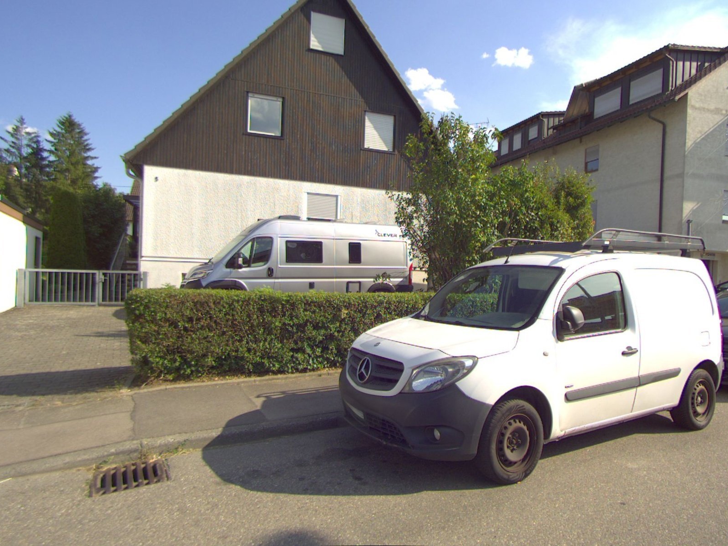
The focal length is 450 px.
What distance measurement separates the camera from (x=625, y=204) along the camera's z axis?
2090 centimetres

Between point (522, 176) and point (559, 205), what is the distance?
3.83 ft

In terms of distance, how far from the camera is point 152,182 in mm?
12926

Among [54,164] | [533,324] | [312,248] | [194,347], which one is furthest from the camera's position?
[54,164]

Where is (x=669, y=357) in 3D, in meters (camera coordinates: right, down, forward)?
(2.94, 0.78, 4.21)

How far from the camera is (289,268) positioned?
11.0 metres

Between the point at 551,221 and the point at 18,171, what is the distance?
7730 centimetres

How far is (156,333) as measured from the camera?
202 inches

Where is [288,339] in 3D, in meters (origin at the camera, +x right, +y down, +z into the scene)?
(-0.99, 0.84, 5.91)

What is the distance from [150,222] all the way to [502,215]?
385 inches

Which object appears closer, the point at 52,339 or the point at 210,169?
the point at 52,339

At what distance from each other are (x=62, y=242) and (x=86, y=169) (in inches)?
2421

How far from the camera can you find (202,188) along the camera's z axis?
13352 mm

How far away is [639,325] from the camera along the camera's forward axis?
13.3 feet

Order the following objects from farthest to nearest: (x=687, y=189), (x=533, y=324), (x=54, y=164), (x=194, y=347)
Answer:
(x=54, y=164)
(x=687, y=189)
(x=194, y=347)
(x=533, y=324)

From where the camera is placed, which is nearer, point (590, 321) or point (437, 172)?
point (590, 321)

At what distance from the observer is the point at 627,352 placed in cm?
390

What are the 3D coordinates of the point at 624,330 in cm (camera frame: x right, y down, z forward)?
(234, 49, 395)

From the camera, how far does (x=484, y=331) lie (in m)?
3.50

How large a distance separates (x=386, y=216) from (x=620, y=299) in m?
11.5

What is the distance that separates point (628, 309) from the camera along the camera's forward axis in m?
4.03

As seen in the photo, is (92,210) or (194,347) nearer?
(194,347)

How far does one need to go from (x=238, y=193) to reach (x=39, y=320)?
235 inches
